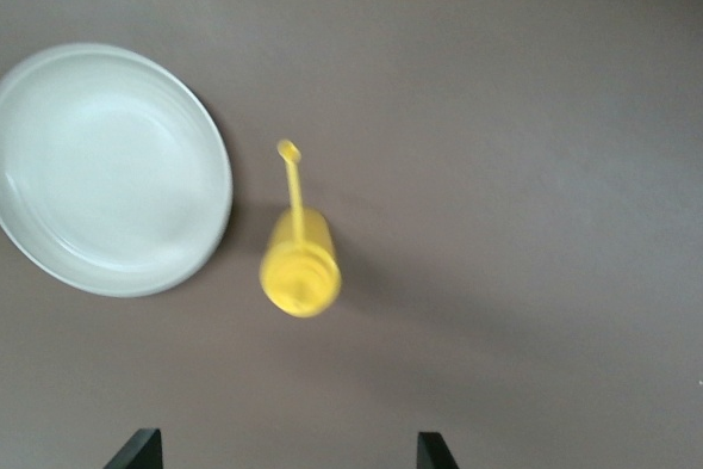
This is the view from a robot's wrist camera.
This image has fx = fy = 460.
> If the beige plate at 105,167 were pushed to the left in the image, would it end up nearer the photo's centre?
no
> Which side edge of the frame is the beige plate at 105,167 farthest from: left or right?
right
